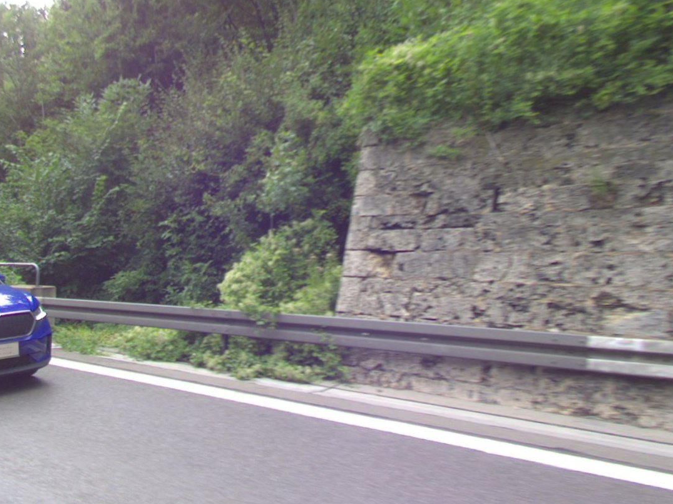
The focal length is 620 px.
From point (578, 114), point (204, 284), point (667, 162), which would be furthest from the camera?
point (204, 284)

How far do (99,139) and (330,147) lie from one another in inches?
317

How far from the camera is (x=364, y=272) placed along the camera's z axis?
7382 mm

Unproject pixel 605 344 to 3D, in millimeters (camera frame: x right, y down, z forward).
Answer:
(2243, 763, 5784)

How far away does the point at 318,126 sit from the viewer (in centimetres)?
1093

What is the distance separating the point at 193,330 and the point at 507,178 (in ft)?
13.6

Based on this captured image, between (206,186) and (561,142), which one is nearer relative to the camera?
(561,142)

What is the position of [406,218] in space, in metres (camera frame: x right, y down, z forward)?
(0.77, -0.37, 7.36)

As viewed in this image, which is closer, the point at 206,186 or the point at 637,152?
the point at 637,152

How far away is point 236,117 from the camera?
11945 mm

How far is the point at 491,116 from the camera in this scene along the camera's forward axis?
7273mm

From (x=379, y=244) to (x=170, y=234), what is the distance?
7384mm

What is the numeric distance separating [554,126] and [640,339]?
2355 millimetres

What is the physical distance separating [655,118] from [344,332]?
3618 mm

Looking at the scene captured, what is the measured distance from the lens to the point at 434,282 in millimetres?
6925

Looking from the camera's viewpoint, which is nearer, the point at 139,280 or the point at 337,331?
the point at 337,331

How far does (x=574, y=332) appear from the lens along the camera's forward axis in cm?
606

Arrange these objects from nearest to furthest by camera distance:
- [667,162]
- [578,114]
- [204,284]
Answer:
[667,162] < [578,114] < [204,284]

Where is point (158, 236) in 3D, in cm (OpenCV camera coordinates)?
(-405, -35, 1375)

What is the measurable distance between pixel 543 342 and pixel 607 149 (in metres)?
1.99

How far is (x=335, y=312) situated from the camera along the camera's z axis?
7.79 meters

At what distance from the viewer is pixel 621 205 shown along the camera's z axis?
630 cm

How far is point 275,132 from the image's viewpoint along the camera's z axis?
12.1 metres
